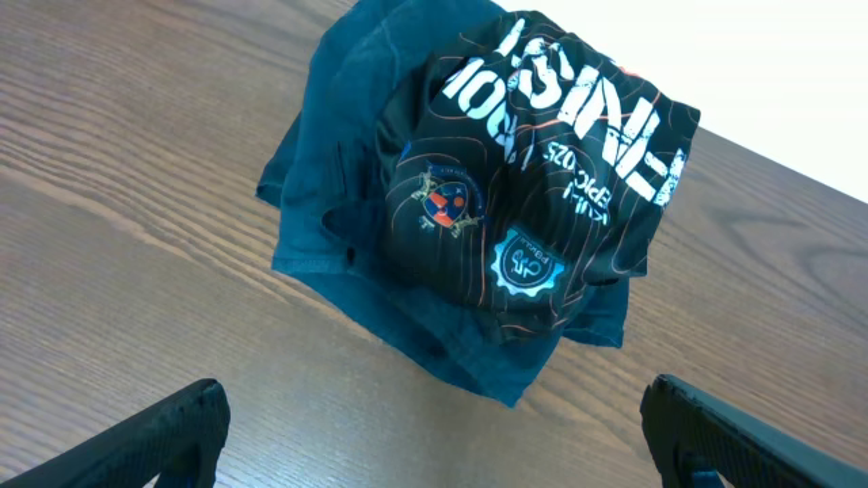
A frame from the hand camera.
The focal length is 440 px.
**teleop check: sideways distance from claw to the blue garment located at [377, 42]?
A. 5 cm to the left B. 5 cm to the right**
A

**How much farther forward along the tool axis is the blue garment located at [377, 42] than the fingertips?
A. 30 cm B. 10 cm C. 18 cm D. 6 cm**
A

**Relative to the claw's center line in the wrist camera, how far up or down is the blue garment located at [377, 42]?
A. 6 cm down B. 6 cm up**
B

